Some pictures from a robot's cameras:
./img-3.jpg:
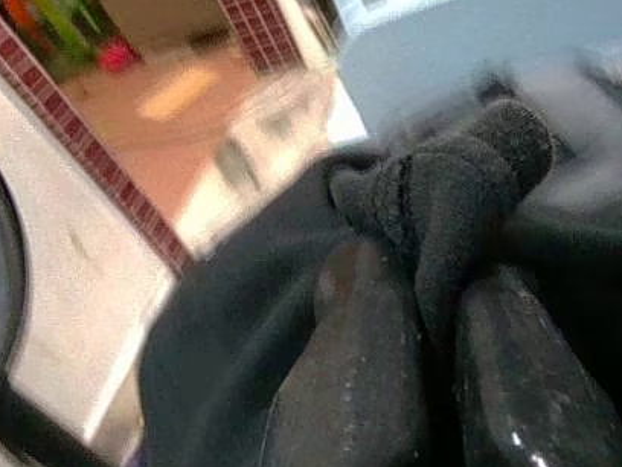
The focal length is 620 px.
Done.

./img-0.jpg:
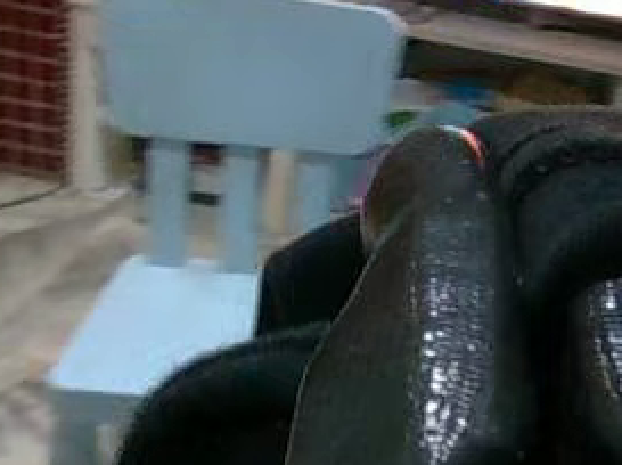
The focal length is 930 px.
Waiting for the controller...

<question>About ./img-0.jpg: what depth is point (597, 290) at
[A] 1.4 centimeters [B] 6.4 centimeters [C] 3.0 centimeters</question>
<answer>B</answer>
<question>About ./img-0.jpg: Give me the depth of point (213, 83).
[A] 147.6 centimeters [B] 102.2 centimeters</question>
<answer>B</answer>
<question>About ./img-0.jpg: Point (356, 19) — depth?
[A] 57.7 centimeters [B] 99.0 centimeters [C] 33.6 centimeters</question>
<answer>B</answer>
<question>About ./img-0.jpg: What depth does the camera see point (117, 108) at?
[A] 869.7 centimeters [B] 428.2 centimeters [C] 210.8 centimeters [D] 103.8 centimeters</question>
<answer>D</answer>
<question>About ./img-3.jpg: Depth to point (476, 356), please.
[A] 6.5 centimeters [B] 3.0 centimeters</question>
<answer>A</answer>
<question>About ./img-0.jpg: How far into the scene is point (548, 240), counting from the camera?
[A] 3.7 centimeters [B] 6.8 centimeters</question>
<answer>B</answer>
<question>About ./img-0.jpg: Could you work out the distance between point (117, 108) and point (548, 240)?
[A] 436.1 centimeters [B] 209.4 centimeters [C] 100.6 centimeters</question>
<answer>C</answer>
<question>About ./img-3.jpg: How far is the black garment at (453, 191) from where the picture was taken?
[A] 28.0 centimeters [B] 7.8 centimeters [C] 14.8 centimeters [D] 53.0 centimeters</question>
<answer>B</answer>
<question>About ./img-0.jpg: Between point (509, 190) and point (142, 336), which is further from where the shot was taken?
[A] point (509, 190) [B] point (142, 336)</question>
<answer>B</answer>
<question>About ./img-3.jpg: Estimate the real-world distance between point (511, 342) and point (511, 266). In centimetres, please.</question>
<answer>1.7 centimeters.</answer>
